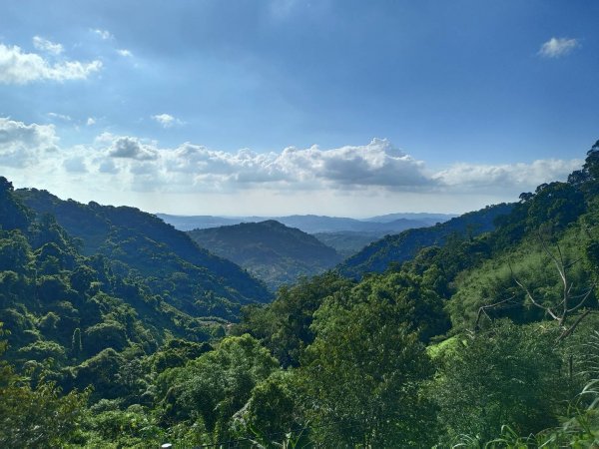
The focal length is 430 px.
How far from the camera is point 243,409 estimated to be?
714 inches

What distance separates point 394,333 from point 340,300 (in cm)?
3304

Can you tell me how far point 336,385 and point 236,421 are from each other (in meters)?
7.28

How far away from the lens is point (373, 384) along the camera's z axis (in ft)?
38.6

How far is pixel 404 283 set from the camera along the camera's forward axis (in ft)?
143

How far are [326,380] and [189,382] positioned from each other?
11384 millimetres

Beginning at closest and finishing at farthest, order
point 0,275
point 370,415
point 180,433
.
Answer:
point 370,415, point 180,433, point 0,275

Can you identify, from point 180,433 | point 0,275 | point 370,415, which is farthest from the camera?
point 0,275

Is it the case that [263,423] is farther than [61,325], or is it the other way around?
[61,325]

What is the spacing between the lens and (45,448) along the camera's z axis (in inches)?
405

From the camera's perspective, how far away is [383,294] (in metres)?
42.4

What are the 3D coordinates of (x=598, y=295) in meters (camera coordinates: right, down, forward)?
(20.67, 4.93, 29.75)

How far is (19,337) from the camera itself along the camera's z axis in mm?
55781

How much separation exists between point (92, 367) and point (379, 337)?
153 ft

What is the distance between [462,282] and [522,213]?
22532 mm

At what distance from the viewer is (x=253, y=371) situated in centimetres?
2234

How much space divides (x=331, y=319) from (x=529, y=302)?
1604 cm

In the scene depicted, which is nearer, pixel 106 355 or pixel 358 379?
pixel 358 379

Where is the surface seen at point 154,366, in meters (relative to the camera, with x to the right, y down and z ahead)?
(-14.40, 14.10, 42.66)

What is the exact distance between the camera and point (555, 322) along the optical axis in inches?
848

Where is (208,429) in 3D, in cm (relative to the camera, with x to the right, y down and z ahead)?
(-435, 977, 2048)

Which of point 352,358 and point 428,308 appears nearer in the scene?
point 352,358

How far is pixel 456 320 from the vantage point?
39781 millimetres
